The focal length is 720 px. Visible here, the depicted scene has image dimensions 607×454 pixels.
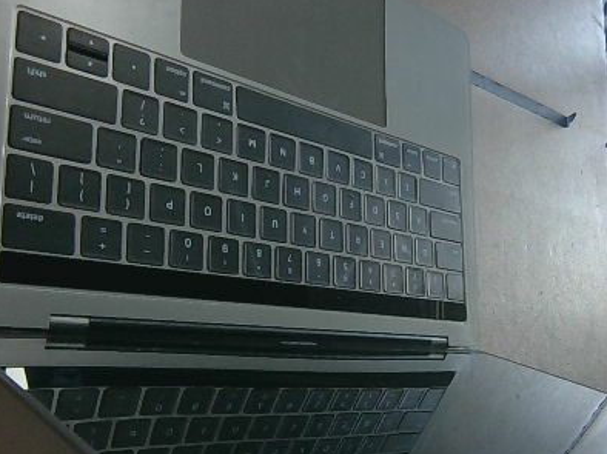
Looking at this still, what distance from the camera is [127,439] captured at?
17.7cm

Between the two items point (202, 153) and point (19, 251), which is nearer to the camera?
point (19, 251)

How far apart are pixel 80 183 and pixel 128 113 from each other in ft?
0.127

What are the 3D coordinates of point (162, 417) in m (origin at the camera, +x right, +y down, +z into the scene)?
(-0.039, 0.053, 0.201)

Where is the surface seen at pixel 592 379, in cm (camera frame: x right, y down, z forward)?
(22.9, 12.1, 54.8)

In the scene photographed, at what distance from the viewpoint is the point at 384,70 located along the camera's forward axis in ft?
1.396

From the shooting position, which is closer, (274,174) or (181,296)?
(181,296)

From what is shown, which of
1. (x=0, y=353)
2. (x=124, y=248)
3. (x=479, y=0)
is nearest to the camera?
(x=0, y=353)

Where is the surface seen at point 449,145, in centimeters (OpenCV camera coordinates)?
(9.3, -5.2, 45.6)

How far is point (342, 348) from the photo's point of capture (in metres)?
0.364

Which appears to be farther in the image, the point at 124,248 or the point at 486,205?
the point at 486,205

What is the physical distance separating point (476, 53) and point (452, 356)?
0.737 ft

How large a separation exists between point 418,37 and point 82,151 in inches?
9.59

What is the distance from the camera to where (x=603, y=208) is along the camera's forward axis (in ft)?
1.985

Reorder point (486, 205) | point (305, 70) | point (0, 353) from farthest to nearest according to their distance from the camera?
point (486, 205) > point (305, 70) > point (0, 353)

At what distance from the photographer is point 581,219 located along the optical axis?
22.67 inches

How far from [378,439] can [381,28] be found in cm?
27.8

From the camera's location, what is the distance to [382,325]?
1.269ft

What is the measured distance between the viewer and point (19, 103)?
0.278 m

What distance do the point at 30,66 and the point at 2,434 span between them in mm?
136

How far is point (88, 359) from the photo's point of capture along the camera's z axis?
0.247 meters

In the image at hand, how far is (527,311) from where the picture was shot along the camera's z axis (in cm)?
50.1

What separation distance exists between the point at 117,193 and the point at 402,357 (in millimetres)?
177
